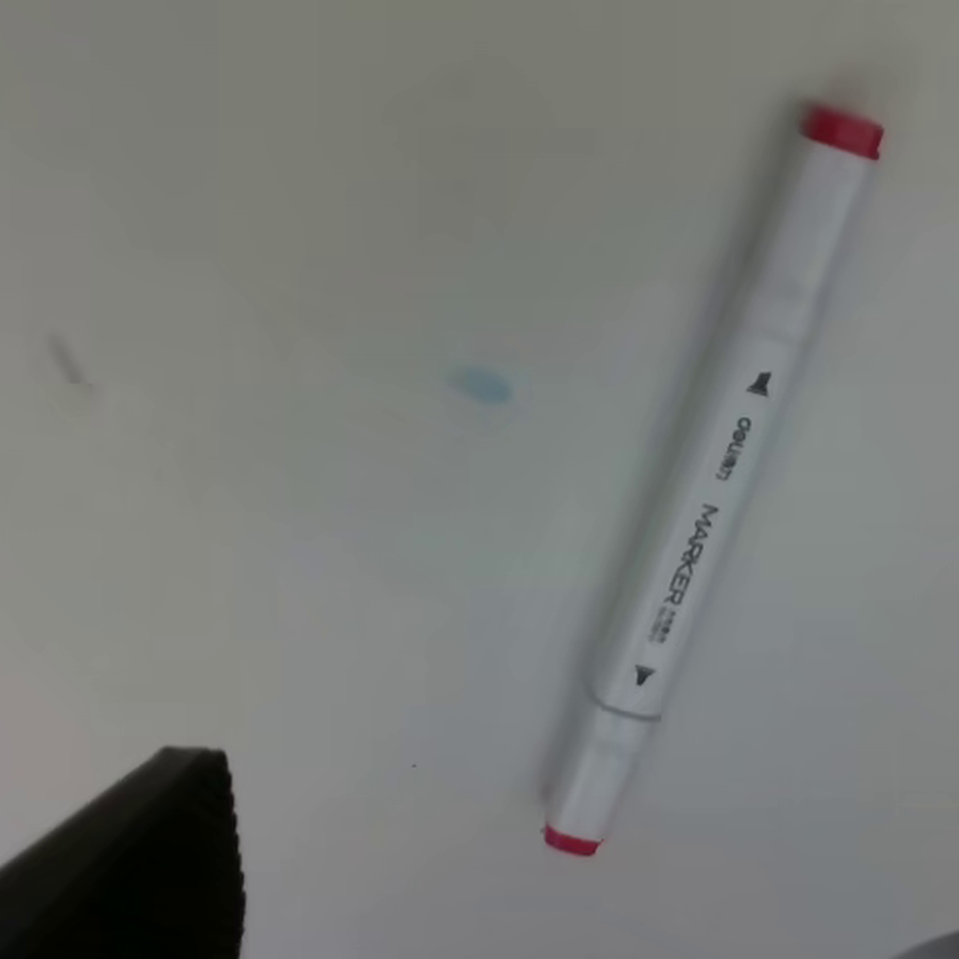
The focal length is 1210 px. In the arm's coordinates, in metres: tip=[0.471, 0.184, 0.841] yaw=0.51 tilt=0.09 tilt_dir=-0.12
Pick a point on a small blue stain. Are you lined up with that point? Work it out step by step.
Small blue stain: at (482, 386)
Going straight down, the gripper lands at: (585, 391)
Offset right in the image: about -0.019 m
Offset up in the image: about 0.001 m
Image right, in the arm's axes = (cos(yaw), sin(yaw)) = (cos(0.51), sin(0.51)) = (0.873, 0.488)
Image up, in the arm's axes = (-sin(yaw), cos(yaw)) = (-0.488, 0.873)
Move = offset right * image right + offset up * image up = -0.019 * (0.873, 0.488) + 0.001 * (-0.488, 0.873) = (-0.017, -0.008) m
Goal = tip + move = (0.471, 0.184) + (-0.017, -0.008) = (0.454, 0.176) m
Distance to move = sqrt((-0.017)^2 + (-0.008)^2) = 0.019 m
Lined up (within 0.02 m)? 0.019 < 0.02, so yes
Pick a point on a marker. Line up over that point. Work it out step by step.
Marker: at (606, 758)
Going straight down, the gripper lands at: (585, 391)
Offset right in the image: about 0.001 m
Offset up in the image: about -0.075 m
Image right, in the arm's axes = (cos(yaw), sin(yaw)) = (cos(0.51), sin(0.51)) = (0.873, 0.488)
Image up, in the arm's axes = (-sin(yaw), cos(yaw)) = (-0.488, 0.873)
Move = offset right * image right + offset up * image up = 0.001 * (0.873, 0.488) + (-0.075) * (-0.488, 0.873) = (0.037, -0.065) m
Goal = tip + move = (0.471, 0.184) + (0.037, -0.065) = (0.508, 0.119) m
Distance to move = sqrt(0.037^2 + (-0.065)^2) = 0.075 m
Lined up already (within 0.02 m)? 0.075 >= 0.02, so no
